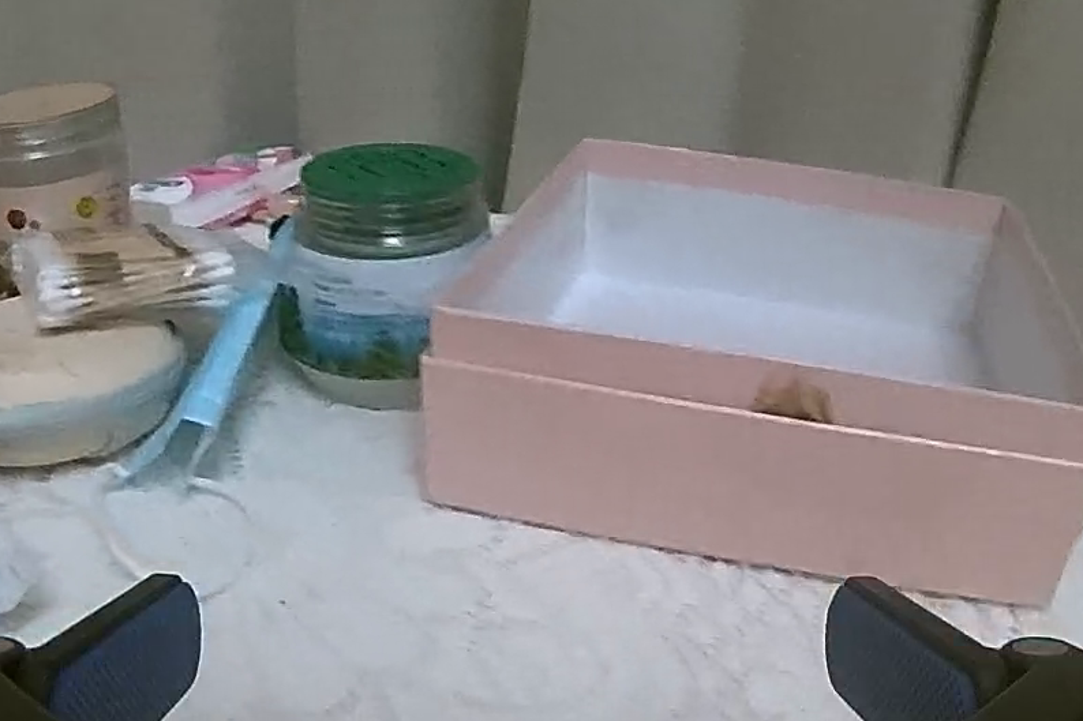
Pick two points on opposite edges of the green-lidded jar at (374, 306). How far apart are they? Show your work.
Actual size ≈ 10.0 cm
Opposite edges: (356, 403), (406, 143)
Apparent size = √((406 − 356)² + (403 − 143)²) = 265 px
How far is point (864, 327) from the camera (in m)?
0.45
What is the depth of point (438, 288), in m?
0.36
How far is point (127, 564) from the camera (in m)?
0.29
